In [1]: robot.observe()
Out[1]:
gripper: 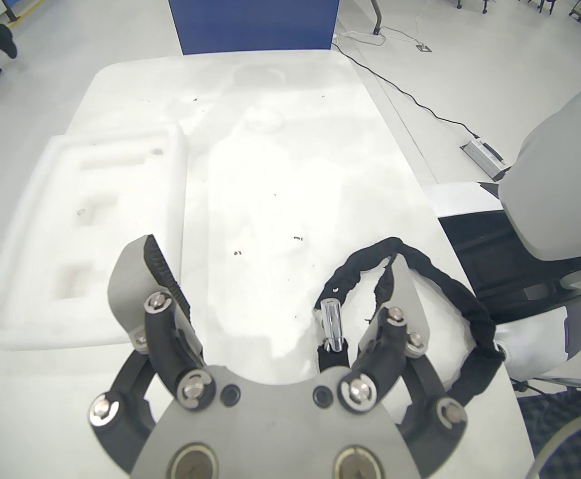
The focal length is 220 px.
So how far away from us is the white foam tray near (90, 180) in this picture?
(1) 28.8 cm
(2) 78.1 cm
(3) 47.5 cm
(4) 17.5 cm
1
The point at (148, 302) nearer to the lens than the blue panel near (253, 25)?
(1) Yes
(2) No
1
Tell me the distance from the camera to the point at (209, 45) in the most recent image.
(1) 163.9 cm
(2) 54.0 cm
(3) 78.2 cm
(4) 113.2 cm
2
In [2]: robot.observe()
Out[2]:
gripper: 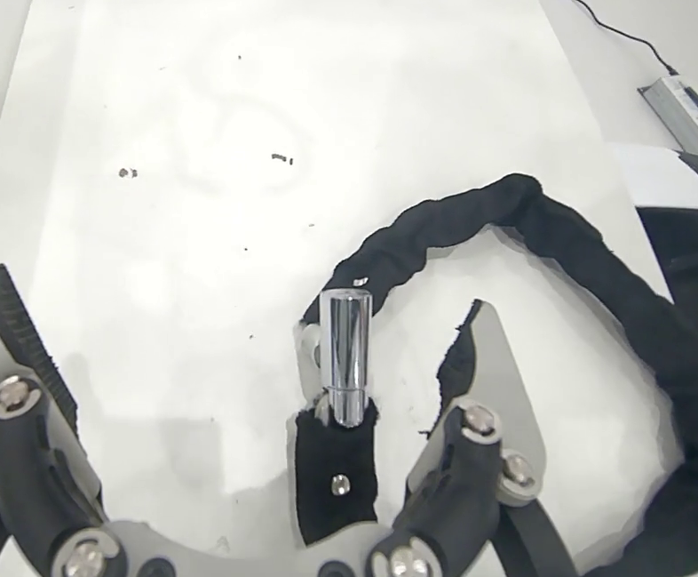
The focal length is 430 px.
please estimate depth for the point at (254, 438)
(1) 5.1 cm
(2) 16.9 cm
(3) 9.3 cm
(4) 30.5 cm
2
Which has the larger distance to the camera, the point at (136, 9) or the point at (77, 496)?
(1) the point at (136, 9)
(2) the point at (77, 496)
1
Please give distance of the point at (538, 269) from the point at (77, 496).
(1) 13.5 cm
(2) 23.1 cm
2
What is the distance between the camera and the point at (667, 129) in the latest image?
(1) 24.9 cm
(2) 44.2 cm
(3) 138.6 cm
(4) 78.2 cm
3
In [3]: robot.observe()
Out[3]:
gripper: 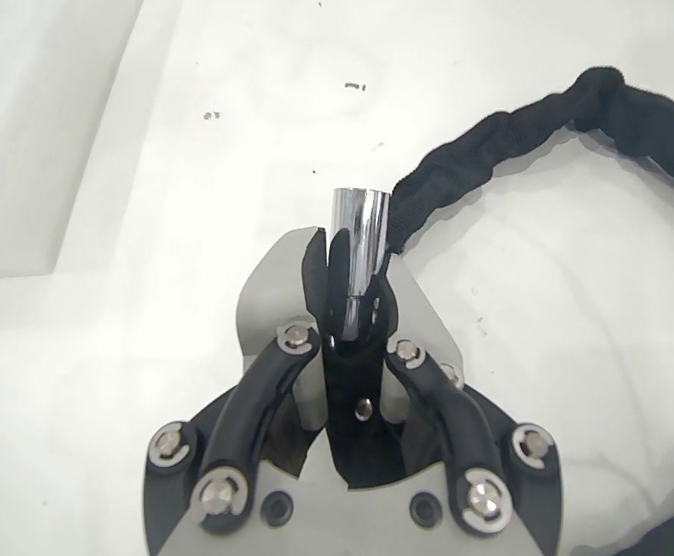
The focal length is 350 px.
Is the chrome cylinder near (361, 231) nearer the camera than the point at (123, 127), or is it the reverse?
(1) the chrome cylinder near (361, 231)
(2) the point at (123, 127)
1
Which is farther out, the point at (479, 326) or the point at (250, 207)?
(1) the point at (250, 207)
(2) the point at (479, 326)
1
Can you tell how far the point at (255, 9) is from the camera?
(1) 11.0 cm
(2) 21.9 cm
2
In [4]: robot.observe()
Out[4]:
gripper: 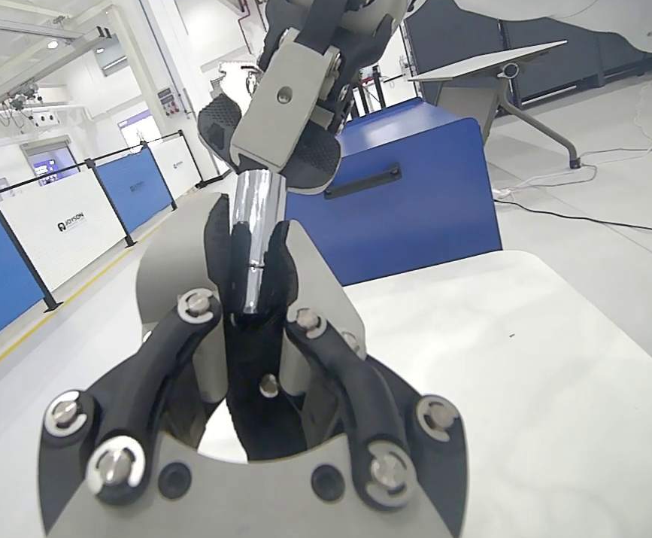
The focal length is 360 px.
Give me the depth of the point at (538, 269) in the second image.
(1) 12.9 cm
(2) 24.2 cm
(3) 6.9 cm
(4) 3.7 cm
2
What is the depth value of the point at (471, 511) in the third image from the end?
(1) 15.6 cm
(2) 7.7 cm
2
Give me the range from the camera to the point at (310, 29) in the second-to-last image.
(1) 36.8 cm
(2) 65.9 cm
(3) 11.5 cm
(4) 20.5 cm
4
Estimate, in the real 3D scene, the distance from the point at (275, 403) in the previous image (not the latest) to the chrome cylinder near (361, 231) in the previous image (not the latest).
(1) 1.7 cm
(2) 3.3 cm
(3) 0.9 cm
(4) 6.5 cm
4
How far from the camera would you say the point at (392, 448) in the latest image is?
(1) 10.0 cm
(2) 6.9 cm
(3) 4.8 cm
2
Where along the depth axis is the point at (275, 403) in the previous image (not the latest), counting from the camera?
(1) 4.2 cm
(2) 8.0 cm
2
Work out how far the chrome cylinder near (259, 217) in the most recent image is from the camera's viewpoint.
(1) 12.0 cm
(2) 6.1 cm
1
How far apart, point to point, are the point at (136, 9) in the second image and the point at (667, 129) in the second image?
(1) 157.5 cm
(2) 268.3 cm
1
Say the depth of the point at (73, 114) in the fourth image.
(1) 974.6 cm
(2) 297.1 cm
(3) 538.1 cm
3
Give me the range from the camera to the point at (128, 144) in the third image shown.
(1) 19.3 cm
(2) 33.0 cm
1
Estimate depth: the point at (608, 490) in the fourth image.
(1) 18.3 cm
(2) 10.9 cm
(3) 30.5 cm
3
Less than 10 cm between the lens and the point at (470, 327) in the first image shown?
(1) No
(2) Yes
1
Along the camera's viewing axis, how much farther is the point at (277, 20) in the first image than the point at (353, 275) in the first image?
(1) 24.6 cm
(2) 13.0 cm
1
